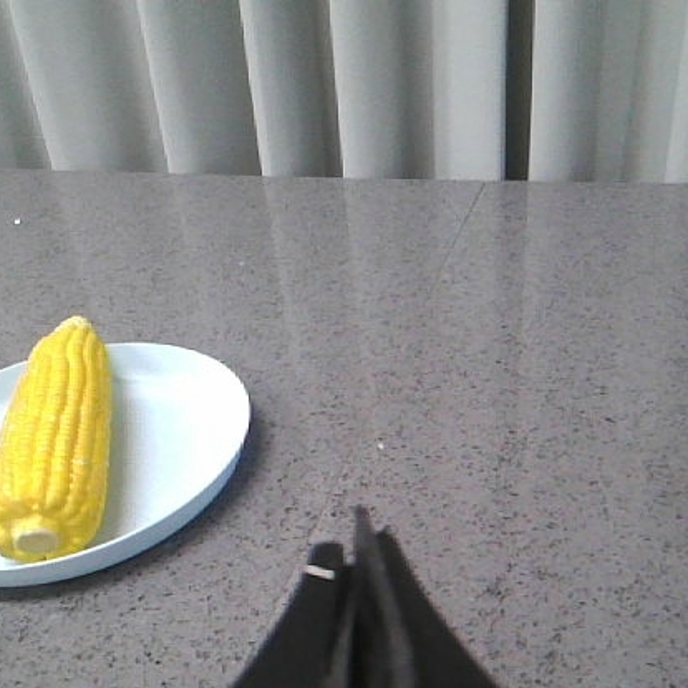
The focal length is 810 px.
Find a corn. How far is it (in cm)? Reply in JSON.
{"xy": [47, 479], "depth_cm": 34.9}
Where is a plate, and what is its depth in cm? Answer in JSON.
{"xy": [179, 410], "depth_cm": 45.7}
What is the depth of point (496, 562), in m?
0.343
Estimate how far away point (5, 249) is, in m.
0.695
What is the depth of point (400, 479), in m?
0.395
